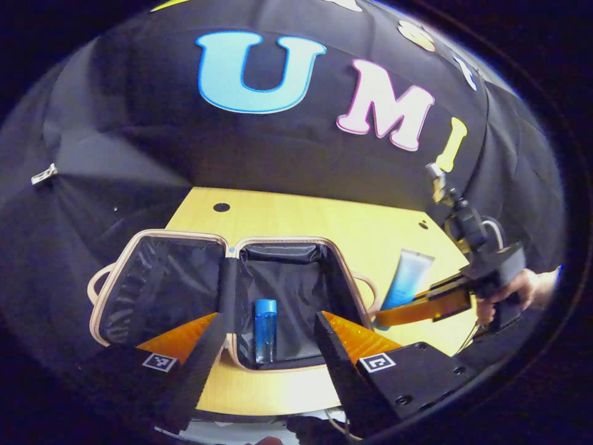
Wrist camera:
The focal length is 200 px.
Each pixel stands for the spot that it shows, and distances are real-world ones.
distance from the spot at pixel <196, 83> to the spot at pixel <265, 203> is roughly 49 centimeters
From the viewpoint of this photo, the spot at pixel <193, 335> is 8 centimeters away.
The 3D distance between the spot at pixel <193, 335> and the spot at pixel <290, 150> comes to 54 centimeters.
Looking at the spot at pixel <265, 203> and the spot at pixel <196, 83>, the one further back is the spot at pixel <265, 203>.
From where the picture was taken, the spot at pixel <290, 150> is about 53 centimeters away.
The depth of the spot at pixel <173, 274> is 30 centimeters.
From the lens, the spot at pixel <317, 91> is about 40 centimeters away.
